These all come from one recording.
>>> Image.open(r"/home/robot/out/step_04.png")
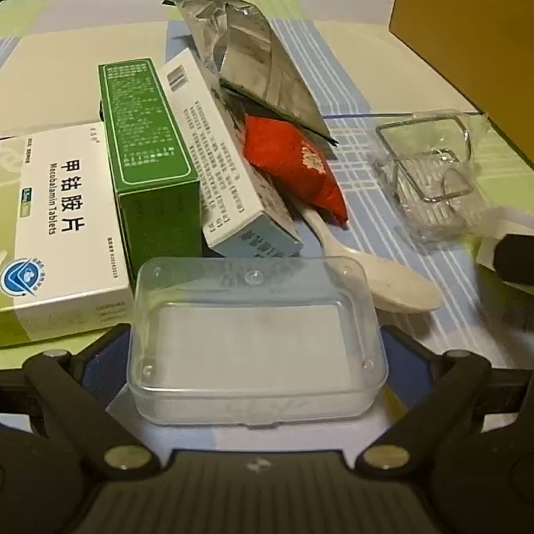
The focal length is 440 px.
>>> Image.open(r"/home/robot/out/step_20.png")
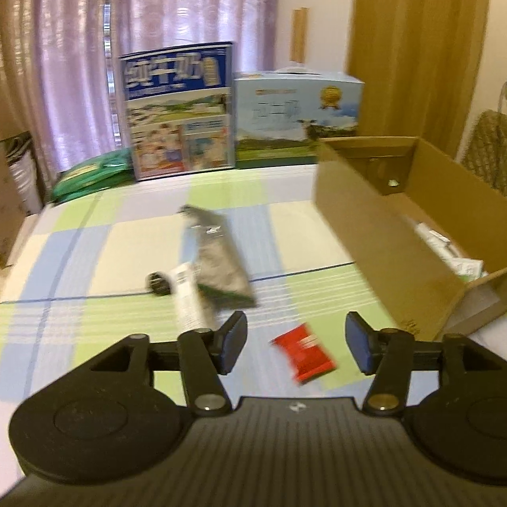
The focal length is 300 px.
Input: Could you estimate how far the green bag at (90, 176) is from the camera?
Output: 51.1 centimeters
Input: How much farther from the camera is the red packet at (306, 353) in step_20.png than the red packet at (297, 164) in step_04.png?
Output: 9.4 centimeters
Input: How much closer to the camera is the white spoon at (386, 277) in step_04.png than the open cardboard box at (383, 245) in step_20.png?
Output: 16.0 centimeters
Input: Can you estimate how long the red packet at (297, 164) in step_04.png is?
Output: 5.9 centimeters
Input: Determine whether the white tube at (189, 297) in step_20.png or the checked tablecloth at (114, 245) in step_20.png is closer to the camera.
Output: the white tube
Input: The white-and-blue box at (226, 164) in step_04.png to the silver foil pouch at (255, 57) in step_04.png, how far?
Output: 9.2 centimeters
